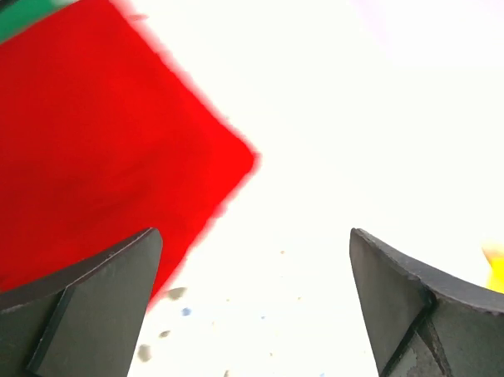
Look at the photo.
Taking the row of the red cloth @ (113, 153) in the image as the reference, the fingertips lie below it.
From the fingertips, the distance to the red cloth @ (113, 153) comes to 148mm.
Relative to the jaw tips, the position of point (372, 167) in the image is higher.
